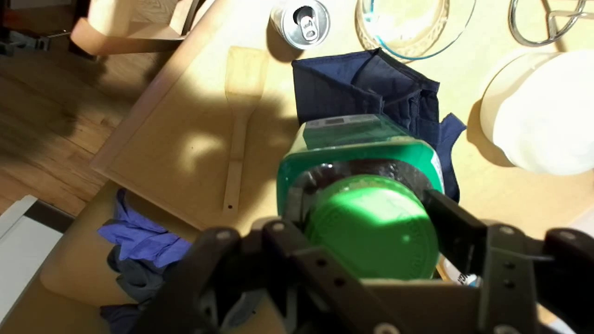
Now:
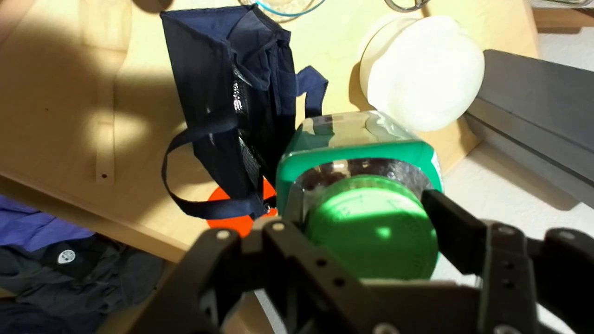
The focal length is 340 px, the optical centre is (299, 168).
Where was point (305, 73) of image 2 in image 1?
[447, 121]
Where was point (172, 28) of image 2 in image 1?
[304, 75]
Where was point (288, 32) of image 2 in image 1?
[437, 83]
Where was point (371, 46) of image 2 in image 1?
[496, 83]
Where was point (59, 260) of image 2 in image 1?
hidden
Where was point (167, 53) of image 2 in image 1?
[294, 97]
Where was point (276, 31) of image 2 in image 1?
[420, 81]
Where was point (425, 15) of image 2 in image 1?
[559, 49]
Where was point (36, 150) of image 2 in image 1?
[180, 181]
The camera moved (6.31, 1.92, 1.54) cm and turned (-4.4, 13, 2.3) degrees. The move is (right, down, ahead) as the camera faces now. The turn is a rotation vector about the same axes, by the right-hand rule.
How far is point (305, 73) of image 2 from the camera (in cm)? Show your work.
Same point in image 1: (447, 121)
Lens distortion: small
With the camera's turn undone = (447, 121) rotated by (4.4, -13, -2.3) degrees = (361, 94)
Parallax in x = 361 − 305 = 56 px
Pixels from centre = 361 − 299 = 62 px
Depth = (focal length × move right − pixels from centre × move ahead) ÷ parallax = (340 × 6.31 − 62 × 1.54) ÷ 56 = (2145.4 − 95.48) ÷ 56 = 2049.92 ÷ 56 = 36.6 cm
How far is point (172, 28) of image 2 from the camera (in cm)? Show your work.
Same point in image 1: (304, 75)
Lens distortion: small
With the camera's turn undone = (304, 75) rotated by (4.4, -13, -2.3) degrees = (220, 45)
Parallax in x = 220 − 172 = 48 px
Pixels from centre = 220 − 299 = -79 px
Depth = (focal length × move right − pixels from centre × move ahead) ÷ parallax = (340 × 6.31 − (-79) × 1.54) ÷ 48 = (2145.4 − (-121.66)) ÷ 48 = 2267.06 ÷ 48 = 47.2 cm
